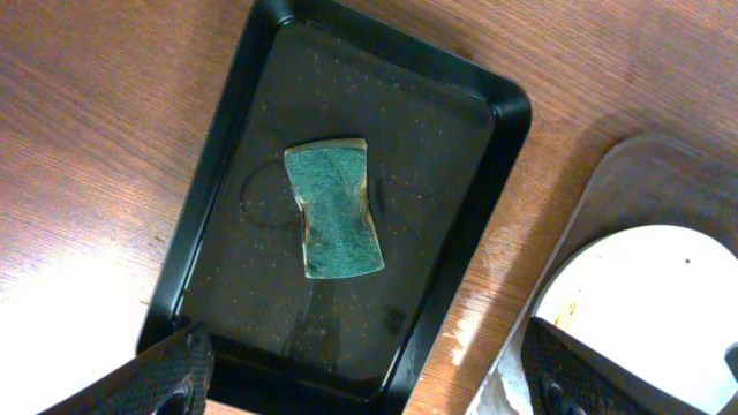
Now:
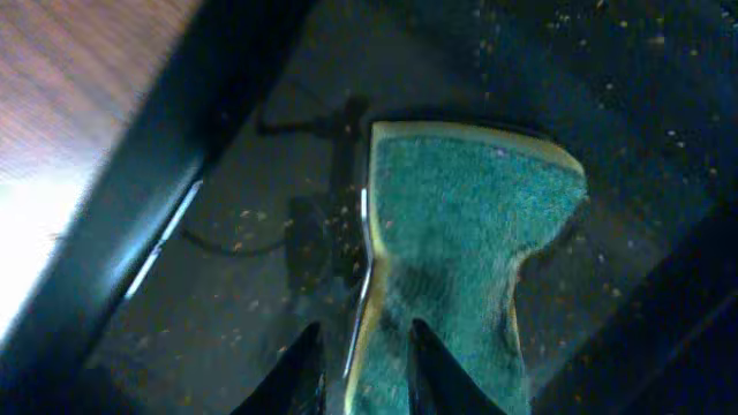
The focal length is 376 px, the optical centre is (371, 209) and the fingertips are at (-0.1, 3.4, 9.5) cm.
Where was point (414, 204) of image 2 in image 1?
[303, 176]
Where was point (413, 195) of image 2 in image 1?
[302, 172]
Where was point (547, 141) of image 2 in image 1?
[353, 137]
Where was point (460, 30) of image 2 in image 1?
[313, 102]
